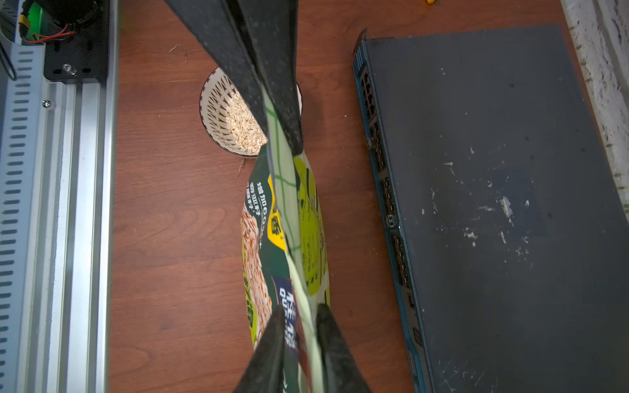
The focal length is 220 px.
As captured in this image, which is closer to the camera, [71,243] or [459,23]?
[71,243]

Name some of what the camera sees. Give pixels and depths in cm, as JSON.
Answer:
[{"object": "bowl", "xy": [215, 112], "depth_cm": 26.1}, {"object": "pouch", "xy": [289, 221], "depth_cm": 7.9}]

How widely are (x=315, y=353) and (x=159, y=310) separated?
0.272 m

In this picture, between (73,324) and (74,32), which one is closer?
(73,324)

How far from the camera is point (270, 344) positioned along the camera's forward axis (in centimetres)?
6.4

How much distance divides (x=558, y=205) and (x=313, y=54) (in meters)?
0.365

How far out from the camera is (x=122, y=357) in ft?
0.824

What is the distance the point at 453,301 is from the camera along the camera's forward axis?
0.811 feet

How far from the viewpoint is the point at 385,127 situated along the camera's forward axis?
0.269 m

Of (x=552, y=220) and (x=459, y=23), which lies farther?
(x=459, y=23)

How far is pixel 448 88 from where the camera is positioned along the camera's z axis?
0.283 metres

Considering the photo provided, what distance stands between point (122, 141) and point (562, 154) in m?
0.566

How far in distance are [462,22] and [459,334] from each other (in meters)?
0.421

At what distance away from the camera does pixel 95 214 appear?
0.270 metres

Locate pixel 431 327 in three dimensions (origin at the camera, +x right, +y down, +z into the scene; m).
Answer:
(0.141, 0.137, 0.242)

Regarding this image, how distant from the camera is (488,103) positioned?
28.4 cm

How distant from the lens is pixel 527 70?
29.4cm

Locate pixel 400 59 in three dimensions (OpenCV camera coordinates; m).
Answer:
(0.125, -0.161, 0.284)
